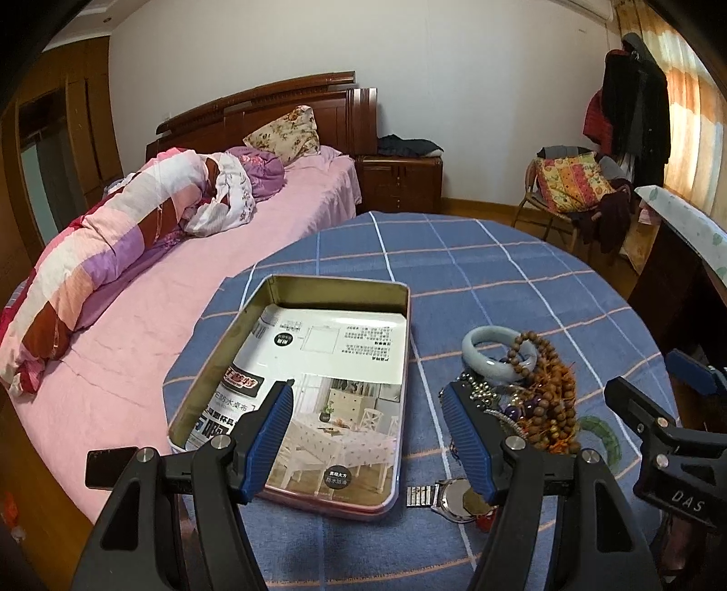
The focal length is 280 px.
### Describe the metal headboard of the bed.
It isn't metal; it's dark brown wood.

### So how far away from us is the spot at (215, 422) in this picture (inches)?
7.3 inches

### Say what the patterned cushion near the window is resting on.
The patterned cushion is resting on a chair.

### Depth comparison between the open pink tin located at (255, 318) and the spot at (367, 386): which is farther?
the open pink tin located at (255, 318)

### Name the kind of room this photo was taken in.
A bedroom

